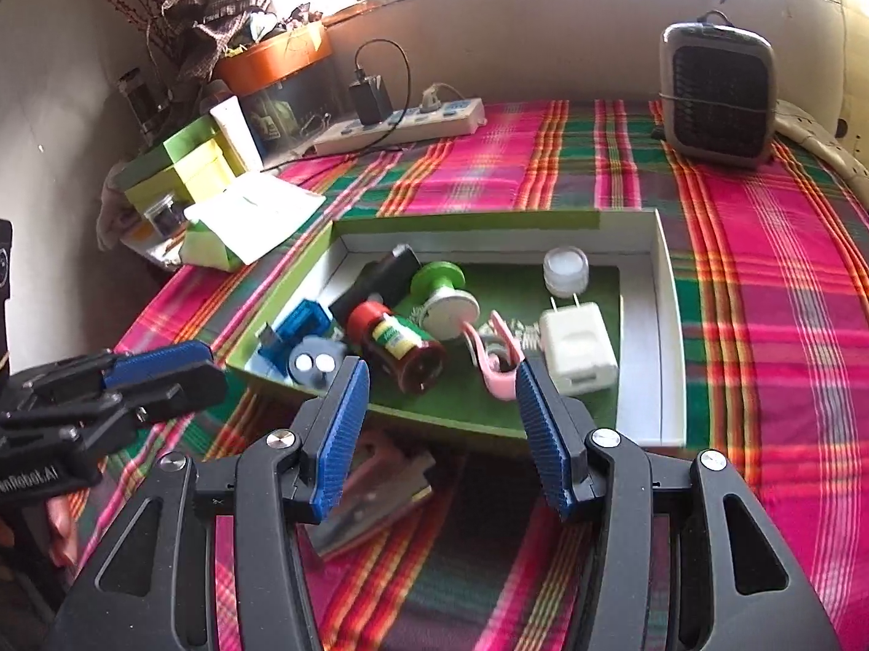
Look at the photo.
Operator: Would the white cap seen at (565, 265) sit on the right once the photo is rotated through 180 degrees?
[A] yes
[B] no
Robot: B
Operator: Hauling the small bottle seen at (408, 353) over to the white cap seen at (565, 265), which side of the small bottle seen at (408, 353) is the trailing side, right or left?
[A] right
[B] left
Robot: B
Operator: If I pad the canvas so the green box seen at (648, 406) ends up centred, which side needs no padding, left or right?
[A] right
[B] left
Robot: B
